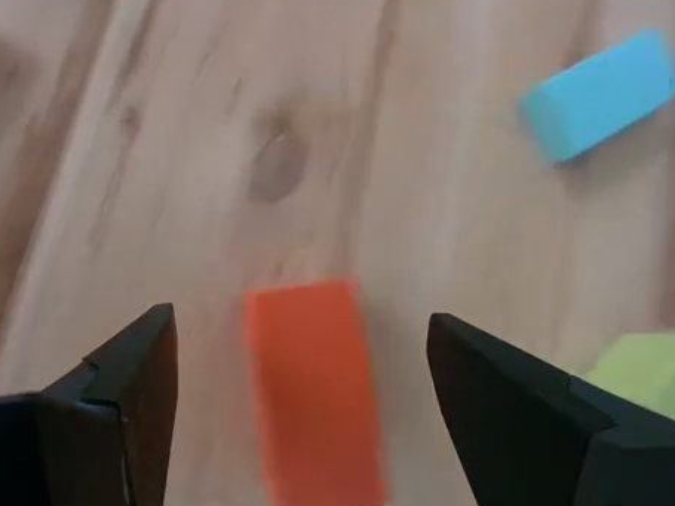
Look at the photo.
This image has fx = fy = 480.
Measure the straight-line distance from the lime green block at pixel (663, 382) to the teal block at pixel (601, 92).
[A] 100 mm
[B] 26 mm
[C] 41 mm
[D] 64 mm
A
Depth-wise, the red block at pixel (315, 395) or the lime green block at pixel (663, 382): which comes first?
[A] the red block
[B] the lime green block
A
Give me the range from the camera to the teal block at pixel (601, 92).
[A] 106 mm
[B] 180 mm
B
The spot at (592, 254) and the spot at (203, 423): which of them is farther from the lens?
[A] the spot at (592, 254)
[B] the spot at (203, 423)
A
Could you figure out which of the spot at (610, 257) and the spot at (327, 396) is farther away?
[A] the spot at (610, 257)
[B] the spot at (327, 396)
A
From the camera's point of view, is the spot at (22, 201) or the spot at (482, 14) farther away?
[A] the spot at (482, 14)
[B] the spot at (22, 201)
A
